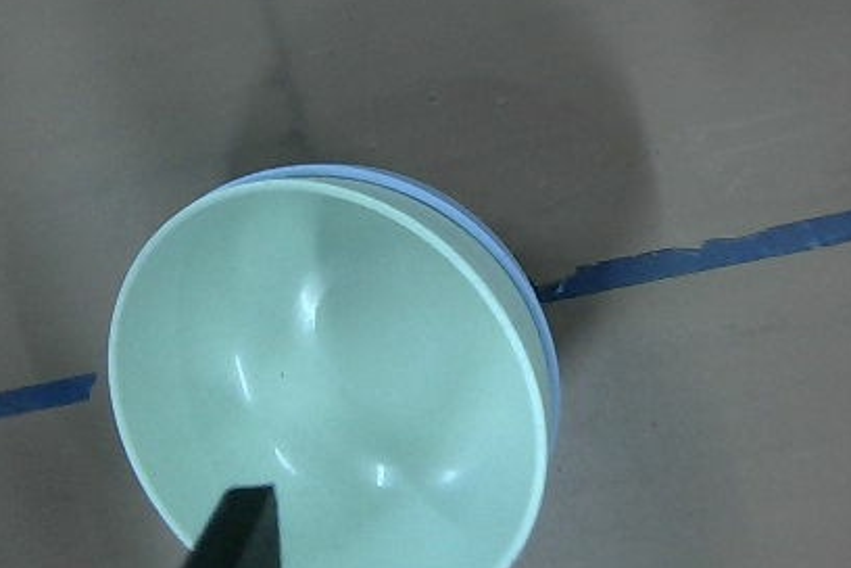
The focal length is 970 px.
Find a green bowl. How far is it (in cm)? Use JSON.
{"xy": [322, 341], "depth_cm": 33.5}
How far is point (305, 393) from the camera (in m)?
0.338
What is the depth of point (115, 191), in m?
0.342
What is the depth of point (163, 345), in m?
0.299
